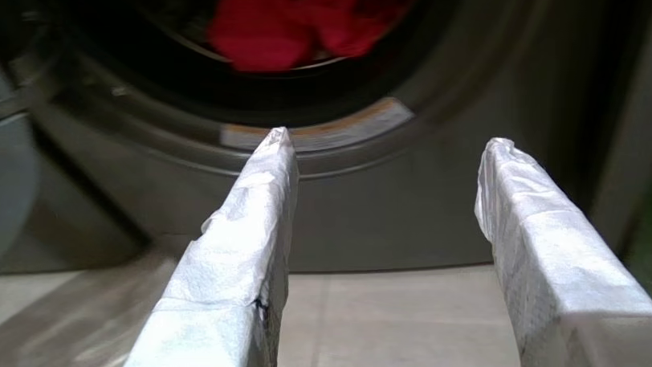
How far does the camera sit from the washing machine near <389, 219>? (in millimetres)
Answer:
roughly 736 mm
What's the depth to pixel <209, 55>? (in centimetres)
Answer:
roughly 66.9 cm
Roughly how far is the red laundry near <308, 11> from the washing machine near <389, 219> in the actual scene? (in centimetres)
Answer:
roughly 29.8 cm
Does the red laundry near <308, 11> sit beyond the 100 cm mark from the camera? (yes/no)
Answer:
no
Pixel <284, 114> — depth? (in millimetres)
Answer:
roughly 637 mm
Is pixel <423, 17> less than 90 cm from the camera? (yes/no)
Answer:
yes
